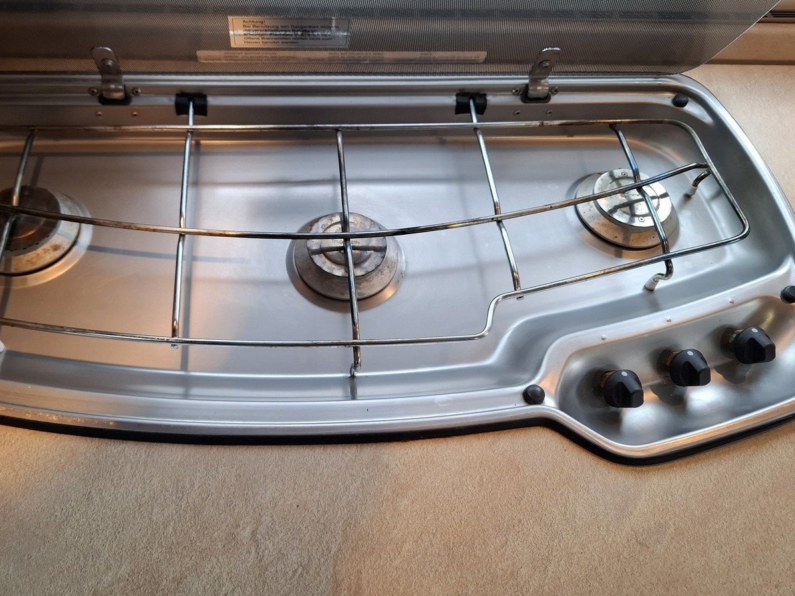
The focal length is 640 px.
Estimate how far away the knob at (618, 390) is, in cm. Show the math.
Edge pixels: (600, 387), (642, 387)
Real size: about 3.2 cm
Apparent size = 642 - 600 = 42 px
Depth = focal length * real size / apparent size = 640 * 3.2 / 42 = 48.8 cm
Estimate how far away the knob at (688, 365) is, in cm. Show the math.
Edge pixels: (665, 368), (710, 368)
Real size: about 3.5 cm
Apparent size = 710 - 665 = 45 px
Depth = focal length * real size / apparent size = 640 * 3.5 / 45 = 49.8 cm
